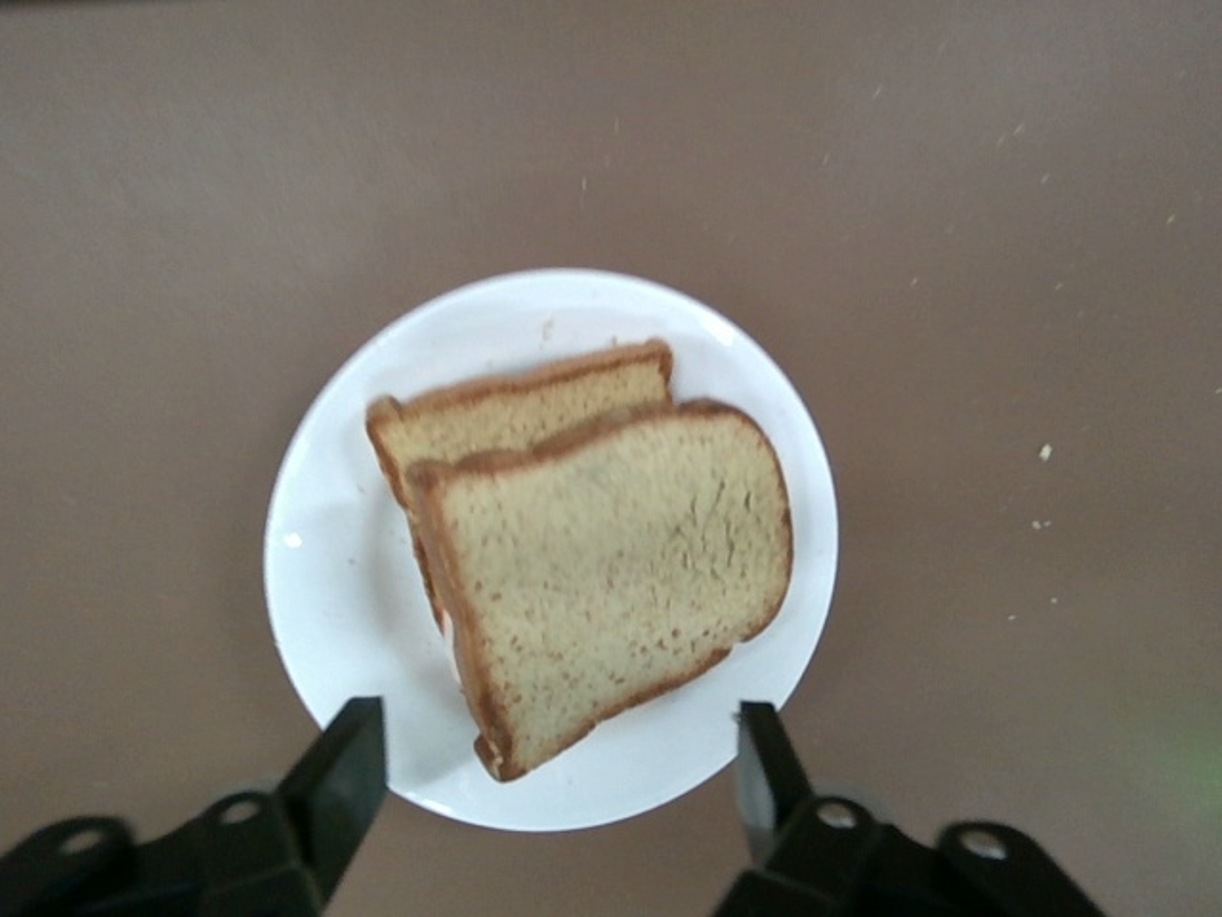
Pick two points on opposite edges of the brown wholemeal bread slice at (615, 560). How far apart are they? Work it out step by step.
Real span ≈ 10.6 cm
Edges: (580, 425), (651, 697)
Apparent span = √((651 - 580)² + (697 - 425)²) = 281 px
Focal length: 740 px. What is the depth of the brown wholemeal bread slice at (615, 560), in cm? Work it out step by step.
Depth = focal length · real span / apparent span = 740 · 10.6 / 281 = 27.9 cm
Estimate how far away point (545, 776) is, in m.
0.311
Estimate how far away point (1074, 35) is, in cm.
34.0
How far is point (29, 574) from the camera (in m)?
0.280
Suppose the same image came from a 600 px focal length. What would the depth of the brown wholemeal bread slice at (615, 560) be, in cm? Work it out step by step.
Depth = focal length · real span / apparent span = 600 · 10.6 / 281 = 22.6 cm
